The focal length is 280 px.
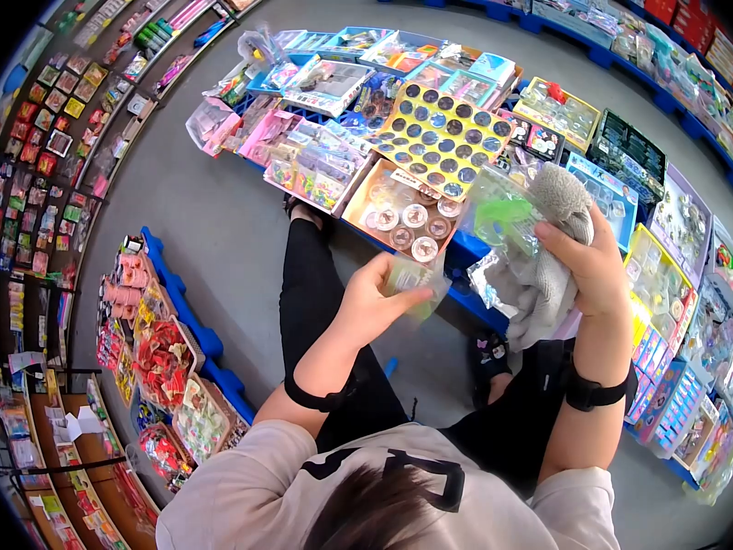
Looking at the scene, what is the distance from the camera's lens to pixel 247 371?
3.173ft

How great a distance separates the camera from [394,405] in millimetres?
509

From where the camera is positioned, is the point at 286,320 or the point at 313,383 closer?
the point at 313,383

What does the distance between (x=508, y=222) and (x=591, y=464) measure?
0.281 m

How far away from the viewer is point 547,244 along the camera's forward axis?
20.3 cm

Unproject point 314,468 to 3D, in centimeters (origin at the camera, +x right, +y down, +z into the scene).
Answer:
(-4.9, 17.4, 20.8)

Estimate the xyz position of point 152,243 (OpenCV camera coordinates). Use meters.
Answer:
(-1.127, -0.173, 1.157)

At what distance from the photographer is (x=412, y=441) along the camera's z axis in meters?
0.350

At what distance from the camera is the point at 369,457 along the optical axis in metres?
0.222

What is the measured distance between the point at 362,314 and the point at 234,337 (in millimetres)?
916

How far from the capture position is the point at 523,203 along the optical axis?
20.7cm

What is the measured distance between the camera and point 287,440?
0.255 metres

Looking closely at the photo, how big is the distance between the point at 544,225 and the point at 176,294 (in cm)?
129.3

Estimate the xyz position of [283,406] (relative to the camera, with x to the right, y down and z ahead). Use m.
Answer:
(-0.112, 0.173, 0.335)

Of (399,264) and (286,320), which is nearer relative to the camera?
(399,264)

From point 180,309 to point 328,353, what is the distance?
1.003m

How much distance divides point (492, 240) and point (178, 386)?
3.169 feet

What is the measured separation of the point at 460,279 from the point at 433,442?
524 millimetres

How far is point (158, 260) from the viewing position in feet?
3.612

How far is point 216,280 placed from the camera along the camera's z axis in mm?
1107
